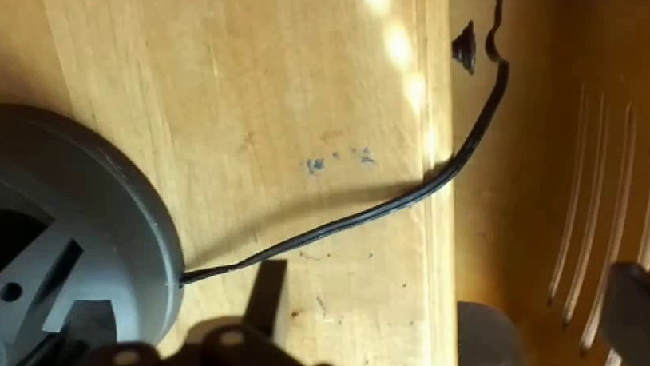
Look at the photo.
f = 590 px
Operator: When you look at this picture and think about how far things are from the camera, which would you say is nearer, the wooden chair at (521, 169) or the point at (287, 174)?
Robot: The point at (287, 174) is nearer the lens.
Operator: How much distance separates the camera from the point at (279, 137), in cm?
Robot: About 29.4 centimeters from the camera.
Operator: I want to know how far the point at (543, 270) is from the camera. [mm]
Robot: Depth: 573 millimeters.
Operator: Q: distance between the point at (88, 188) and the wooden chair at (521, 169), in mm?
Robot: Straight line: 449 millimeters.
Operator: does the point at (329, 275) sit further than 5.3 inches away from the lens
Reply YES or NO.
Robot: YES
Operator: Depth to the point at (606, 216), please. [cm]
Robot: About 45.4 centimeters.
